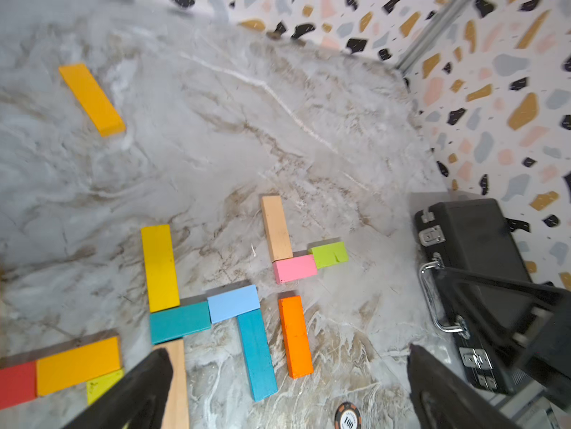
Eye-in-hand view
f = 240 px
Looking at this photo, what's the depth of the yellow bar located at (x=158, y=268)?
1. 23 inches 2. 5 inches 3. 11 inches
3
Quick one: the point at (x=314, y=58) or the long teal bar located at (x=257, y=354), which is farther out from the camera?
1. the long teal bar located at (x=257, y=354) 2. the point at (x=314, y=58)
2
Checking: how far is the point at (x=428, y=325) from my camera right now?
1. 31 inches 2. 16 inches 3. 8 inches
2
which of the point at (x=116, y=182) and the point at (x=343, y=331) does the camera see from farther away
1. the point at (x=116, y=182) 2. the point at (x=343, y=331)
2
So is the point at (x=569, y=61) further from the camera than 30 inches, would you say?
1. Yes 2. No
2
